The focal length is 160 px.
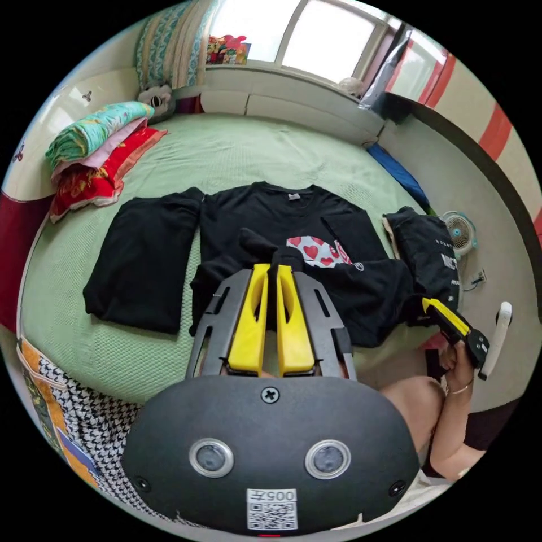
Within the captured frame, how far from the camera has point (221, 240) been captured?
13.07 inches

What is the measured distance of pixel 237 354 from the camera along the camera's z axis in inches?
2.59

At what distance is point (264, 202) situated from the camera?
41.4 centimetres

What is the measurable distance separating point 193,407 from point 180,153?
81.3 centimetres

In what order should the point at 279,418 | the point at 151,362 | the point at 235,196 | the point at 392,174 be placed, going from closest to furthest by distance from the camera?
the point at 279,418 → the point at 151,362 → the point at 235,196 → the point at 392,174

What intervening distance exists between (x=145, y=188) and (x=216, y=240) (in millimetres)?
363

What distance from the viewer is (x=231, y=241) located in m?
0.340

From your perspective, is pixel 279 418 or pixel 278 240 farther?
pixel 278 240

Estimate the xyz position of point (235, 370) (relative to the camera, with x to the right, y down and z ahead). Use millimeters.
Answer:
(-17, 41, 62)

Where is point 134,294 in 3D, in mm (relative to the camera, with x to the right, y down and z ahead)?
(-273, 36, 241)

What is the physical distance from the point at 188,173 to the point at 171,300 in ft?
1.459

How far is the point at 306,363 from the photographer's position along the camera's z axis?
0.209 feet

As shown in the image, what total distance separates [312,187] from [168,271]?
0.519 meters

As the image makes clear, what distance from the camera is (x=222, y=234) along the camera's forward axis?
339mm

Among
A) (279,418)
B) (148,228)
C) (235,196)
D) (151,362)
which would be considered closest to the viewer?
(279,418)

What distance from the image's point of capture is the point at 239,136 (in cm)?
64.5

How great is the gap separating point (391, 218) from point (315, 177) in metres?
0.334

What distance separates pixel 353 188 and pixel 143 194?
81.4 centimetres

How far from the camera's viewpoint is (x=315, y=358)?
65 millimetres

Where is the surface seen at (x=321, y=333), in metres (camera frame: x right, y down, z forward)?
(0.024, 0.029, 0.075)

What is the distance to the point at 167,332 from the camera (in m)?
0.243

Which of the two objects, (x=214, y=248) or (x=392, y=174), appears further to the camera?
(x=392, y=174)
